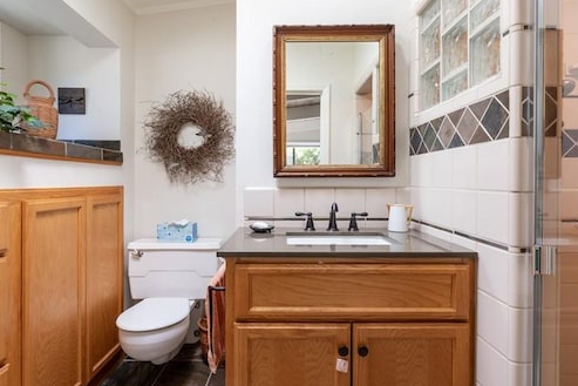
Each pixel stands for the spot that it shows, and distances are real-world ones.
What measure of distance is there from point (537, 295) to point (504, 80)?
612mm

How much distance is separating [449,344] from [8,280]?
5.17 feet

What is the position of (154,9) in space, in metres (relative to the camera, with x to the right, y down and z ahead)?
(-0.91, -1.23, 2.36)

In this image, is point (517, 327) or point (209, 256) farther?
point (209, 256)

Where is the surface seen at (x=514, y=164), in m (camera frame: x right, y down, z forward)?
(0.63, -0.08, 1.00)

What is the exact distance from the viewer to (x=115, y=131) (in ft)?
7.09

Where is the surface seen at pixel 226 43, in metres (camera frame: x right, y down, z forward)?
(-0.42, -1.00, 2.37)

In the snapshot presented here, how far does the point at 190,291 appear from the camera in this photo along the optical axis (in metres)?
2.07

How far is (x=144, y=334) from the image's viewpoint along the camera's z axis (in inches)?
67.6

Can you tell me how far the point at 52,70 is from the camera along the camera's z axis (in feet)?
7.31

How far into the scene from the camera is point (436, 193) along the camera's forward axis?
4.92 feet

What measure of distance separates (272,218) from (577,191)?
4.01ft

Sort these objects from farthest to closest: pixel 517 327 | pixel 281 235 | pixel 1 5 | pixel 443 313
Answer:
pixel 1 5 → pixel 281 235 → pixel 443 313 → pixel 517 327

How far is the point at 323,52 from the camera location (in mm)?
1744

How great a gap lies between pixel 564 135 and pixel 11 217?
5.95 feet

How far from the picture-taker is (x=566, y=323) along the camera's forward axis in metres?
0.99

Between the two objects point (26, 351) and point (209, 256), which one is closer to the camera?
point (26, 351)

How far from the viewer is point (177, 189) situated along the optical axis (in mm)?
2365

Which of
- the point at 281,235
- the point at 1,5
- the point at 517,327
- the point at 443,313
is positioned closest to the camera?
the point at 517,327

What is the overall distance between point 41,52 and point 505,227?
8.98 feet

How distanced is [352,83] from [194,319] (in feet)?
5.74

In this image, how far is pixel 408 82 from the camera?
1.78 metres

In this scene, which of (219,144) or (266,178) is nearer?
(266,178)
